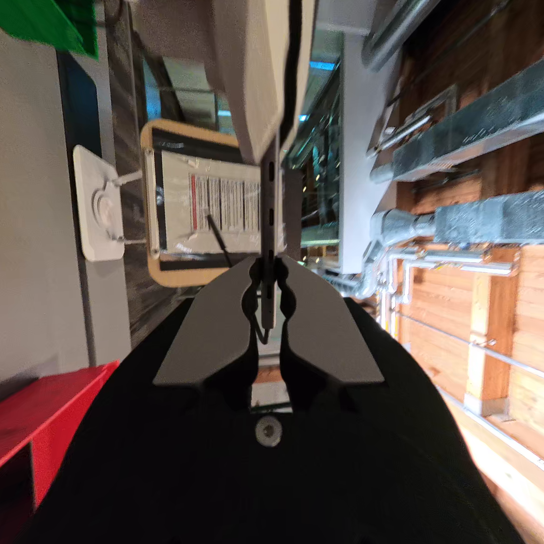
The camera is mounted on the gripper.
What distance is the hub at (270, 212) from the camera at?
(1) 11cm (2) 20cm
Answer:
1
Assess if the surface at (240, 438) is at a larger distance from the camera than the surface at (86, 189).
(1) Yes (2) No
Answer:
2
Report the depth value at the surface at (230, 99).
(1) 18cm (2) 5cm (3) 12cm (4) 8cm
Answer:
4
